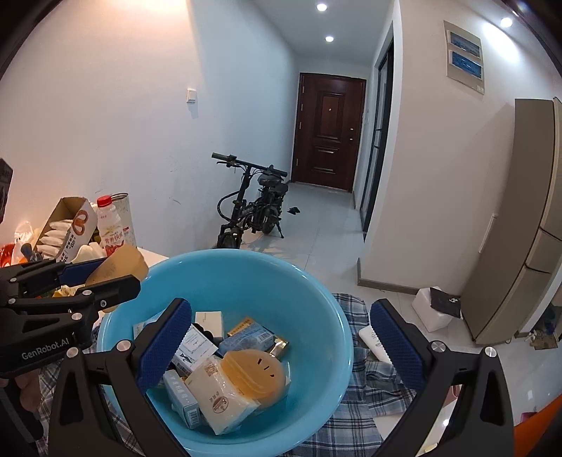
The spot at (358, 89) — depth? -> 287.5 centimetres
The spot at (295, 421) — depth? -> 13.7 centimetres
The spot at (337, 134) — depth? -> 335.9 centimetres
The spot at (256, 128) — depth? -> 203.7 centimetres
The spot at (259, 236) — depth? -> 213.5 centimetres
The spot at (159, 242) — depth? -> 114.3 centimetres
